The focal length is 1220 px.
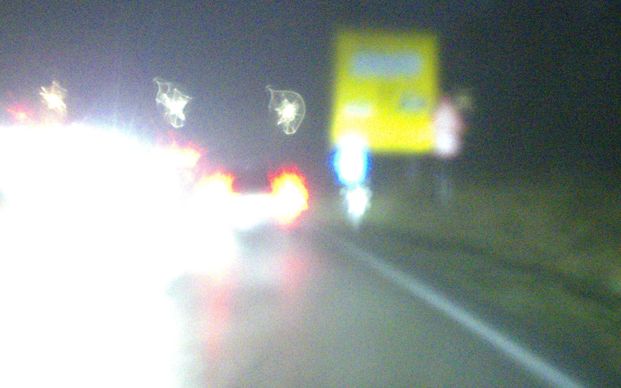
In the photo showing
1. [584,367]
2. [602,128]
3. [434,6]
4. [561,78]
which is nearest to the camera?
[584,367]

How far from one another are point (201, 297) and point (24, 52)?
58.8 ft

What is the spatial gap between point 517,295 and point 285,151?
26.9 meters

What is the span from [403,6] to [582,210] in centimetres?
1733

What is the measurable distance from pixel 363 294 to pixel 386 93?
672cm

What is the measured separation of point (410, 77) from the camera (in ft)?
134

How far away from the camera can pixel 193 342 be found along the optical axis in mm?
10582

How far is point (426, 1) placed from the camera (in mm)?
40545

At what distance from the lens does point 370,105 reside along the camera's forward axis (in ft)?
134

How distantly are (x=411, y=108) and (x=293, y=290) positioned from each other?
7.24 metres

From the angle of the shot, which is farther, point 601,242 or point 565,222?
point 565,222

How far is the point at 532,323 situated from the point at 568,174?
16984 mm

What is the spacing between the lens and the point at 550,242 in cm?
2296

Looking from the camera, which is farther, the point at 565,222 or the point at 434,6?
the point at 434,6

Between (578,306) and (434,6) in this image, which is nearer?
(578,306)

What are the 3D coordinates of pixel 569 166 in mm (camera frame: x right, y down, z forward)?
(6331, -667, 29751)

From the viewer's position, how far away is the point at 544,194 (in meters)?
28.4

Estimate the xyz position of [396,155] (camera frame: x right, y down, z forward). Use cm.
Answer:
(287, -127, 4081)

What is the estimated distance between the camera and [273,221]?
2130cm

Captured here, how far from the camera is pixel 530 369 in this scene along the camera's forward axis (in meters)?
9.39

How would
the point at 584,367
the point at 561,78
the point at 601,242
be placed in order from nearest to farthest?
the point at 584,367, the point at 601,242, the point at 561,78

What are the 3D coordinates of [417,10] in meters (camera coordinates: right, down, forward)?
(3.56, -6.08, 40.61)

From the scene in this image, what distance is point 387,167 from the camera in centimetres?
4079
